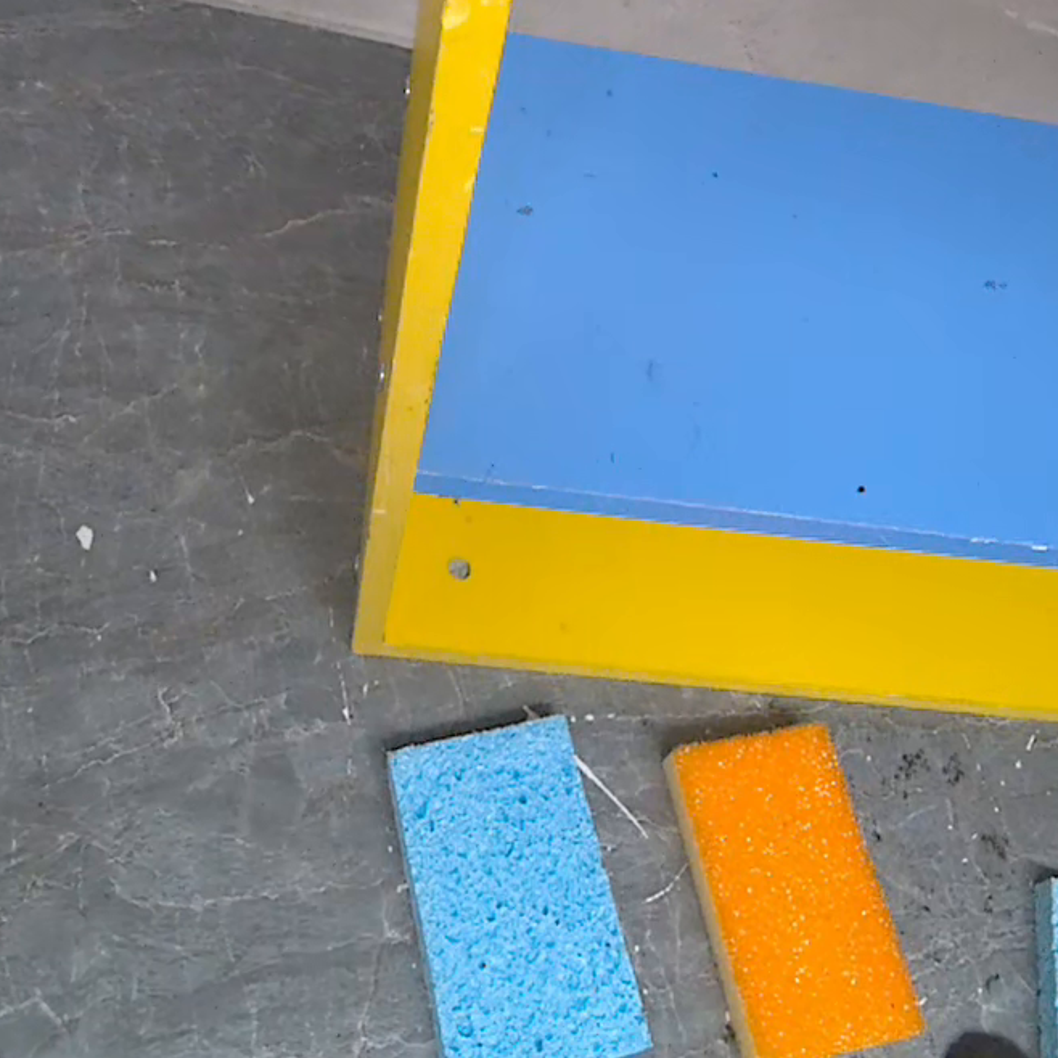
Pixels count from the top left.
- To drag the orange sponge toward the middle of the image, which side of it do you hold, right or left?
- Left
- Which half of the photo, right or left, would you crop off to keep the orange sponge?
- Left
